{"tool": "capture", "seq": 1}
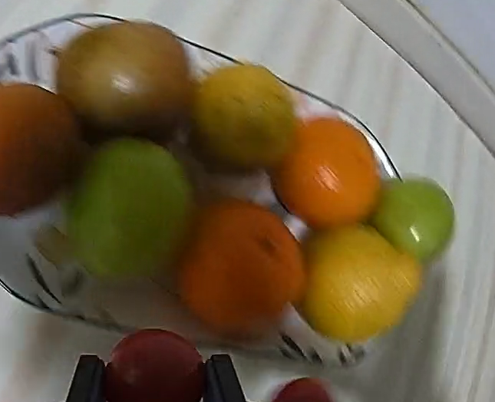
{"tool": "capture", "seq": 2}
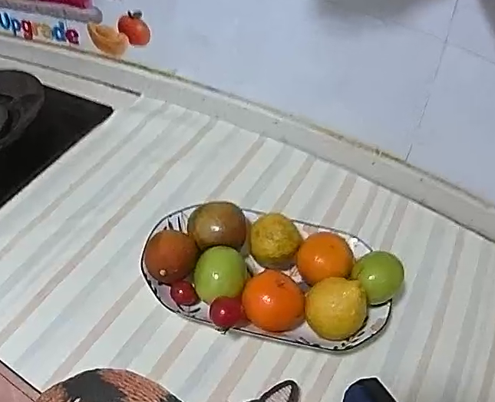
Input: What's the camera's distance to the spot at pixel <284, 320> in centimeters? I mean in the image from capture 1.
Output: 25.2
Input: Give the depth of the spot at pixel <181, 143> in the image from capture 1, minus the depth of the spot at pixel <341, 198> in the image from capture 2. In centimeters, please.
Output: -39.2
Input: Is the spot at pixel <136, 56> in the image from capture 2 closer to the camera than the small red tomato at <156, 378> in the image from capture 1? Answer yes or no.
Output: no
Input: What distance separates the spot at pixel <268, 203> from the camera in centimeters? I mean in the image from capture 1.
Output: 27.5
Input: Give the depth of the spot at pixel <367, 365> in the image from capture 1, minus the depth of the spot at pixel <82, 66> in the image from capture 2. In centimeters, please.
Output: -48.5
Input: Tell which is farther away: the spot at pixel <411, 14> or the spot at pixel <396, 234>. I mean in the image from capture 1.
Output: spot at pixel <411, 14>
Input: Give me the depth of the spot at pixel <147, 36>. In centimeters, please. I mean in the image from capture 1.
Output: 19.2
